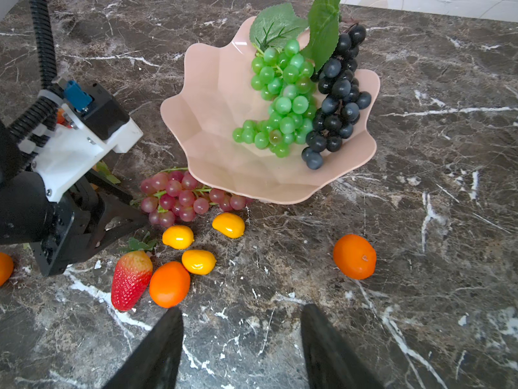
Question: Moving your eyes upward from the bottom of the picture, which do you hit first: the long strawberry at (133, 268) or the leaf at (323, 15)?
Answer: The long strawberry

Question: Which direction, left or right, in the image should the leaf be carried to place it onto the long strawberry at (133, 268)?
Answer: Left

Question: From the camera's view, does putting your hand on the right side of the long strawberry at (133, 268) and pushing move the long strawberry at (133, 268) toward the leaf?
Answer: No

